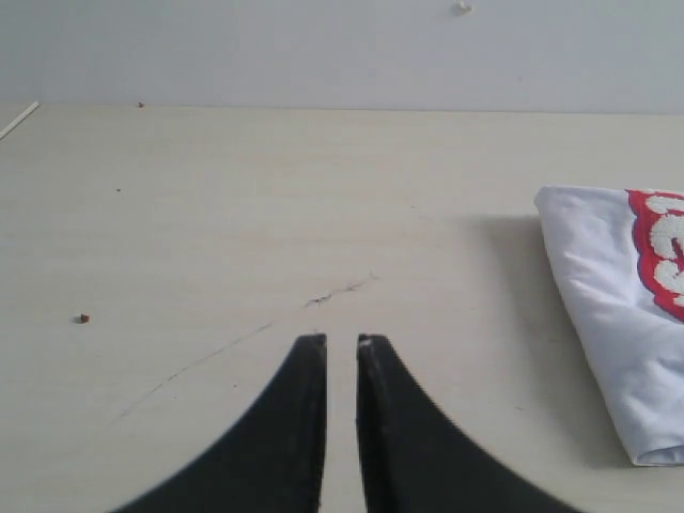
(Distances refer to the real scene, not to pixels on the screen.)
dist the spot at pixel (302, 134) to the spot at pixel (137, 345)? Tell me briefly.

Straight line: 34.0 centimeters.

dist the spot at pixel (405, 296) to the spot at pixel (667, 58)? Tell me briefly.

Straight line: 51.0 centimeters.

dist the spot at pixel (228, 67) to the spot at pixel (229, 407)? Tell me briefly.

Straight line: 44.9 centimeters.

